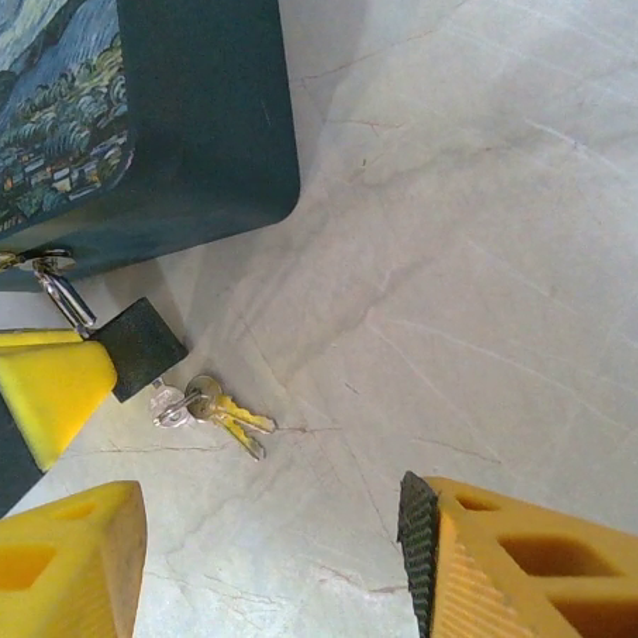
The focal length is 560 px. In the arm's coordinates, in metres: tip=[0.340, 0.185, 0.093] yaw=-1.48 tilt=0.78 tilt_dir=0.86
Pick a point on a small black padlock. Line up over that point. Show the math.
Small black padlock: at (142, 344)
Spot straight below the gripper: (432, 437)
Error right in the image ≈ -0.102 m
Error up in the image ≈ 0.028 m
Image right, in the arm's axes = (cos(yaw), sin(yaw)) = (cos(-1.48), sin(-1.48)) = (0.091, -0.996)
Image up, in the arm's axes = (-sin(yaw), cos(yaw)) = (0.996, 0.091)
Move = error right × image right + error up × image up = -0.102 × (0.091, -0.996) + 0.028 × (0.996, 0.091) = (0.019, 0.104) m
Goal = tip + move = (0.340, 0.185) + (0.019, 0.104) = (0.359, 0.289) m
Length of the move = √(0.019² + 0.104²) = 0.106 m
Already lined up (within 0.02 m)? 0.106 ≥ 0.02, so no
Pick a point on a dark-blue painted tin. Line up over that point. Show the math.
Dark-blue painted tin: at (62, 119)
Spot straight below the gripper: (432, 437)
Error right in the image ≈ -0.066 m
Error up in the image ≈ 0.086 m
Image right, in the arm's axes = (cos(yaw), sin(yaw)) = (cos(-1.48), sin(-1.48)) = (0.091, -0.996)
Image up, in the arm's axes = (-sin(yaw), cos(yaw)) = (0.996, 0.091)
Move = error right × image right + error up × image up = -0.066 × (0.091, -0.996) + 0.086 × (0.996, 0.091) = (0.080, 0.074) m
Goal = tip + move = (0.340, 0.185) + (0.080, 0.074) = (0.420, 0.259) m
Length of the move = √(0.080² + 0.074²) = 0.109 m
Already lined up (within 0.02 m)? 0.109 ≥ 0.02, so no
